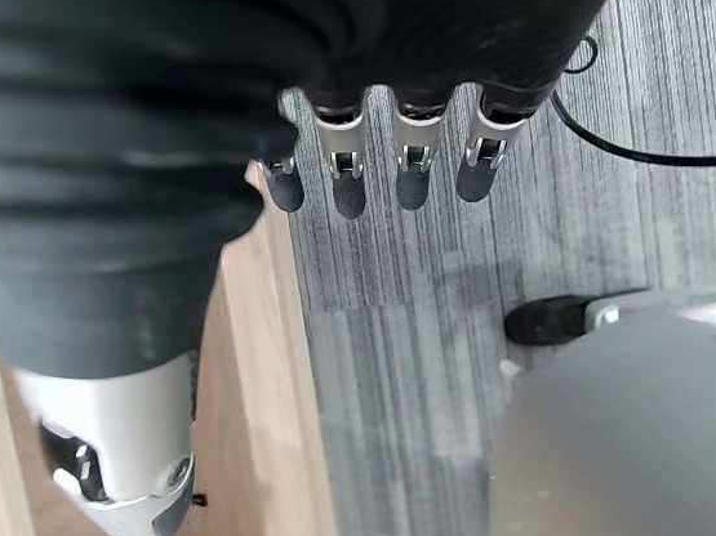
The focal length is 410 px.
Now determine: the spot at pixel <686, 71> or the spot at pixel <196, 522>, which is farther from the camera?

The spot at pixel <196, 522>

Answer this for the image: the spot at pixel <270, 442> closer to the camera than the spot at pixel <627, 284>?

No

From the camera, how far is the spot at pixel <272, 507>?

650 millimetres

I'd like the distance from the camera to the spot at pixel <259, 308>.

655 millimetres

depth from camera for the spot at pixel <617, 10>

543 millimetres

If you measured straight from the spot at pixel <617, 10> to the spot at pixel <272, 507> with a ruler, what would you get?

863 millimetres

